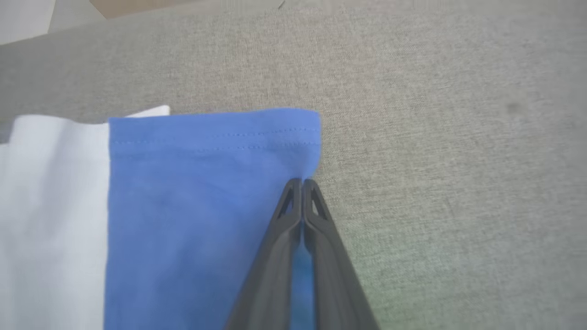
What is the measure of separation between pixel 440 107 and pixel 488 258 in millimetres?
80

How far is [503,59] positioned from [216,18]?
0.191 metres

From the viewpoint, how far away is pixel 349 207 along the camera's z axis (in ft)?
0.362

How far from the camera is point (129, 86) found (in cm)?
13.5

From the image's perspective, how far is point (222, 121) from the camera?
118mm

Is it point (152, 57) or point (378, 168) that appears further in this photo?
point (152, 57)

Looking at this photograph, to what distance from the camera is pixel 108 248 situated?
109mm

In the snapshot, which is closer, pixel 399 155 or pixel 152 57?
pixel 399 155

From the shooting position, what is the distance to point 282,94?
5.13 inches

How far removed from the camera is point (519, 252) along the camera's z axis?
104 mm

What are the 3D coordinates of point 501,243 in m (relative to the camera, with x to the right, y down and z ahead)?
(0.099, 0.037, 0.106)

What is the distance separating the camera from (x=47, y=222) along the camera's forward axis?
0.362 ft

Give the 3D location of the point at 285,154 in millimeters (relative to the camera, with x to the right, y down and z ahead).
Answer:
(-5, -5, 116)

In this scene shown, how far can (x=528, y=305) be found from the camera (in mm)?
98

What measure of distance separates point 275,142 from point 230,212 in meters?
0.041

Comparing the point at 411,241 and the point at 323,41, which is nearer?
the point at 411,241

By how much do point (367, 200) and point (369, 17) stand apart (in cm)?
12.6

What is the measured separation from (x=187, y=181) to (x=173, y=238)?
0.028 meters

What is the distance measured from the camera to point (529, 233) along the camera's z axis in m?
0.107

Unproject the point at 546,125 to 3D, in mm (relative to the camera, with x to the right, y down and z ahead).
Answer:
(144, -22, 125)

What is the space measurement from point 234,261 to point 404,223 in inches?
3.23
